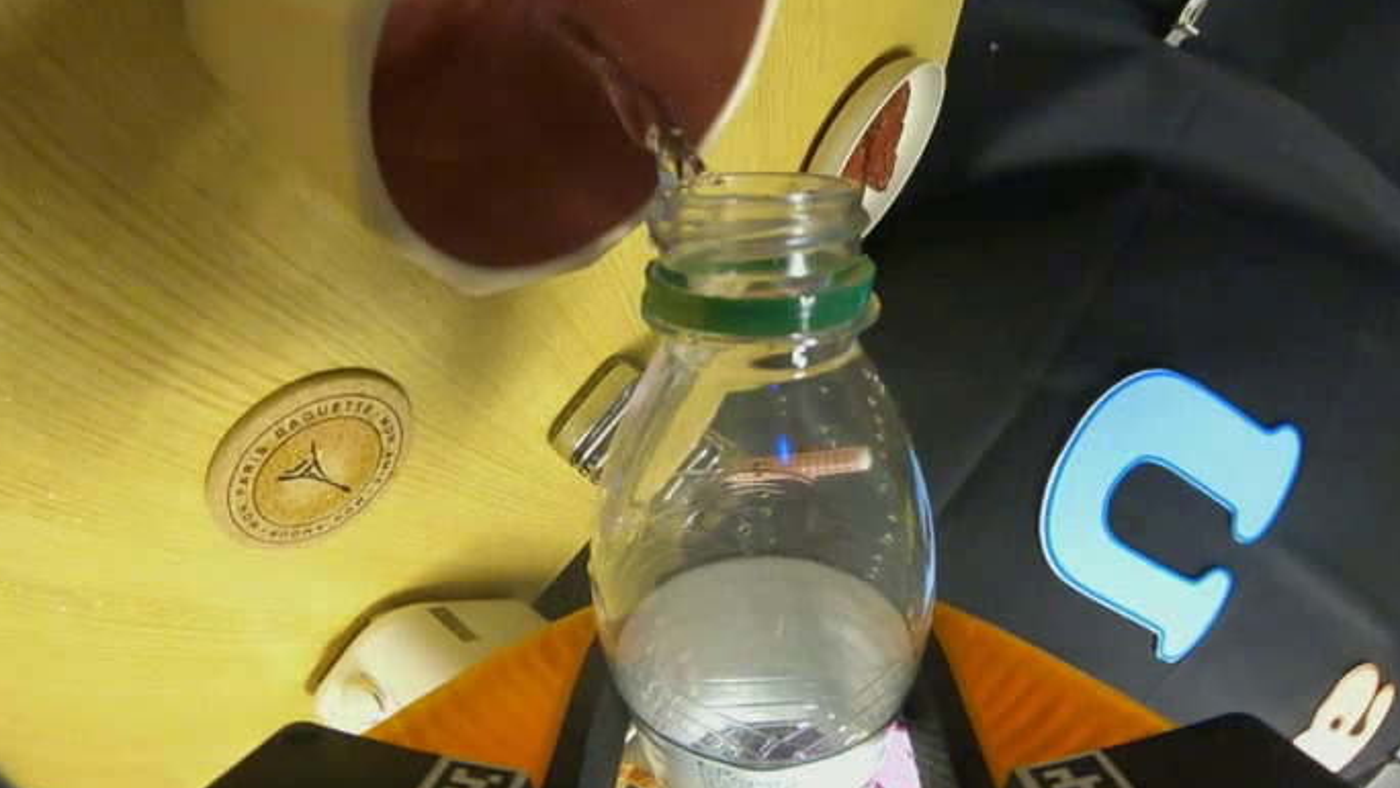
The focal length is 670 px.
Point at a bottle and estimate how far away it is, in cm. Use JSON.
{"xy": [766, 524], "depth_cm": 9.2}
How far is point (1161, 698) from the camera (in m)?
0.546
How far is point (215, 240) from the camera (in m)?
0.129
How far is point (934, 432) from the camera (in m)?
0.668
